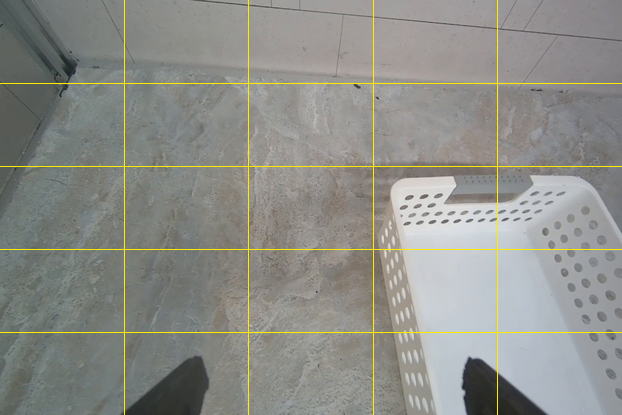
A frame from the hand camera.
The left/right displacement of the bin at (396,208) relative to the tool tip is 1.8 inches to the right.
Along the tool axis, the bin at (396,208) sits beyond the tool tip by 5.6 inches.
